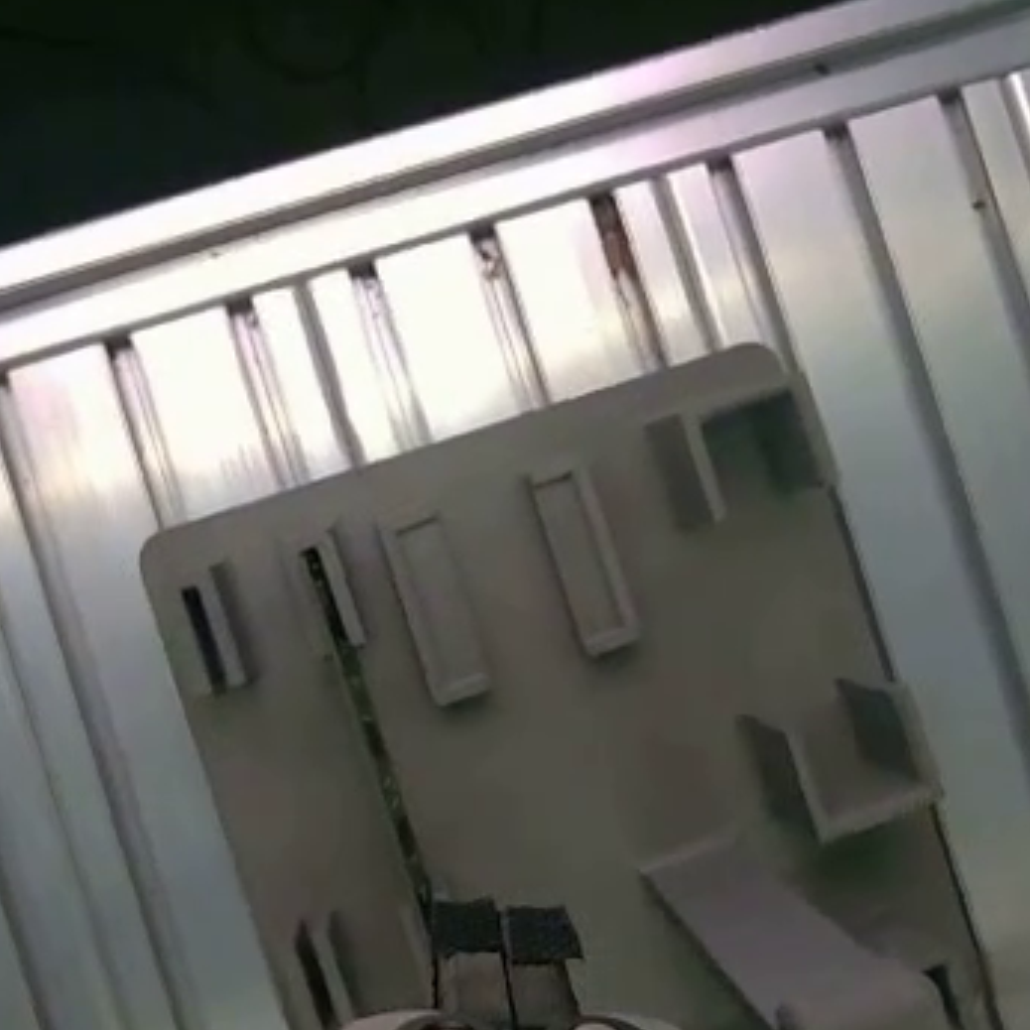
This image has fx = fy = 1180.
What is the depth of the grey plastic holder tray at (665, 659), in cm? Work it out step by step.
Real size ≈ 19.9 cm
Opposite edges: (252, 901), (904, 693)
Size in the image = √((904 − 252)² + (901 − 693)²) = 684 px
Depth = focal length × real size / size in the image = 1180 × 19.9 / 684 = 34.3 cm
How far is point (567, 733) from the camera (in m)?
0.36
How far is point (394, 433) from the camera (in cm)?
36.9
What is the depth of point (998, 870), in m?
0.37
